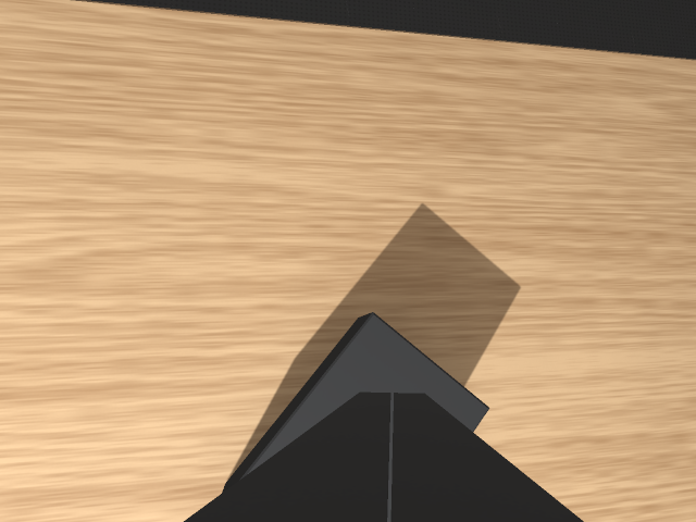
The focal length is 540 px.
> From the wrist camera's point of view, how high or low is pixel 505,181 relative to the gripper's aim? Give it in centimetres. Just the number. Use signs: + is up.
4
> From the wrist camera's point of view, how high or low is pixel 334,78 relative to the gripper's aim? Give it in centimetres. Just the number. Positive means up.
9
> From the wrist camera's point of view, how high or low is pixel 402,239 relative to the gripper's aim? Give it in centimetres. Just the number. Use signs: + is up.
1
